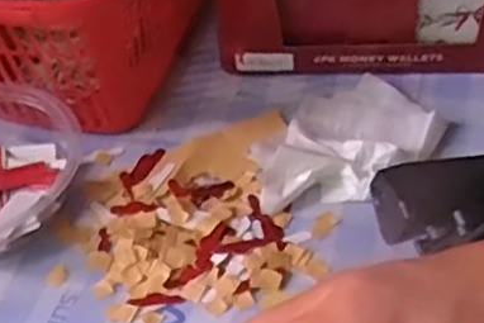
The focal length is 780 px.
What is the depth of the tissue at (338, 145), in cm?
45.2
